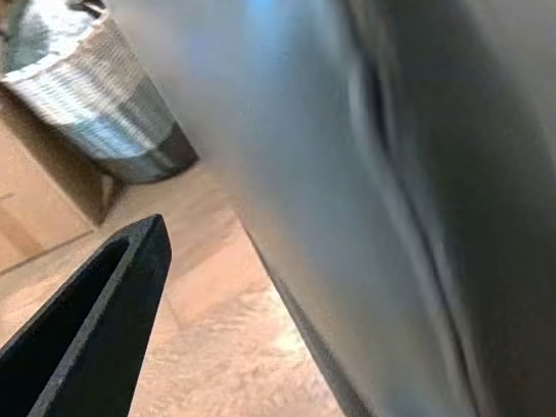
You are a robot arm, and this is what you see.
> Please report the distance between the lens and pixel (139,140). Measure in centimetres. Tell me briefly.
Pixel (139,140) appears at a camera distance of 132.7 cm.
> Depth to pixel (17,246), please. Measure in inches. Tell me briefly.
The depth of pixel (17,246) is 51.5 in.
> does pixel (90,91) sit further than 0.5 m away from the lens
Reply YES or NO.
YES
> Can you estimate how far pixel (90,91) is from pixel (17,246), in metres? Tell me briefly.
From pixel (17,246) to pixel (90,91) it is 0.328 m.
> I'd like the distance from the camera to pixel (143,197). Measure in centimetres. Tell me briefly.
Relative to the camera, pixel (143,197) sits at a depth of 144.1 cm.
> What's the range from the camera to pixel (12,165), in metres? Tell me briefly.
In this image, the depth of pixel (12,165) is roughly 1.200 m.
